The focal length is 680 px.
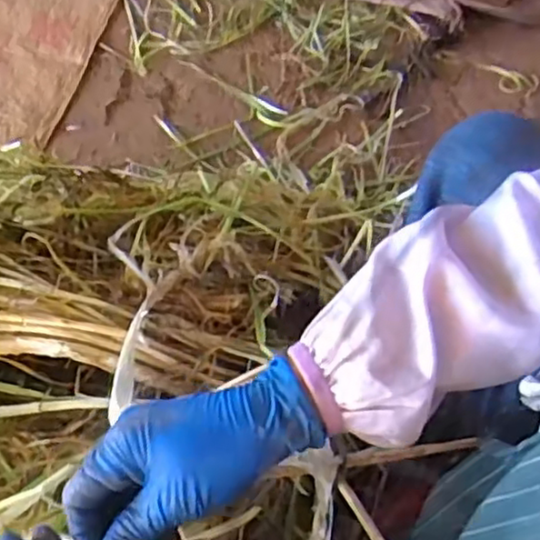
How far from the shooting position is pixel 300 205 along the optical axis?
0.66 meters

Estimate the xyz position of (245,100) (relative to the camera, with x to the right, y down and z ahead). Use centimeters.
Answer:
(-4.1, -28.4, 112.9)

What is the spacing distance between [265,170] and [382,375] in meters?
0.72

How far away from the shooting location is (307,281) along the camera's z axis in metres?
0.59

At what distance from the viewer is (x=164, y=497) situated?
0.34 metres

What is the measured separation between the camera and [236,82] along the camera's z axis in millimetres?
1158

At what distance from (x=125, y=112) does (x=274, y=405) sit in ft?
2.86

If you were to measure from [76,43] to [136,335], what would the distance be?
90.6cm

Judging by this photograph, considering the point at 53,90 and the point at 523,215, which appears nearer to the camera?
the point at 523,215

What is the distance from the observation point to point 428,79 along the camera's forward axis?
1.16m

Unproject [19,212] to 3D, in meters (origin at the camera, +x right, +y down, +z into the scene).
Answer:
(-0.218, -0.050, 0.582)

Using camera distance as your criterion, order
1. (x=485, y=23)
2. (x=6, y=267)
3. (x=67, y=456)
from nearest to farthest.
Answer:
(x=67, y=456)
(x=6, y=267)
(x=485, y=23)

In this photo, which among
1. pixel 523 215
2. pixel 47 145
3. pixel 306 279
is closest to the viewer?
pixel 523 215

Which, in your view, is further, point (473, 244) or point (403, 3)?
point (403, 3)

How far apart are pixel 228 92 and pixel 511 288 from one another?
2.859ft

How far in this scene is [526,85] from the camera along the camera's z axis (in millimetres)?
1146

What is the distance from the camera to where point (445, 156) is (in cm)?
54.8

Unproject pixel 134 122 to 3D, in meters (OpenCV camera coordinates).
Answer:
(-0.222, -0.242, 1.096)

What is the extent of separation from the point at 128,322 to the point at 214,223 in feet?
0.50

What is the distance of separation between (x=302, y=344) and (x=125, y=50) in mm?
976

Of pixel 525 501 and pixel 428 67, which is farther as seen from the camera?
pixel 428 67

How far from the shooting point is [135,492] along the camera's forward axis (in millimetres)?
348

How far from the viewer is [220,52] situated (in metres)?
1.19
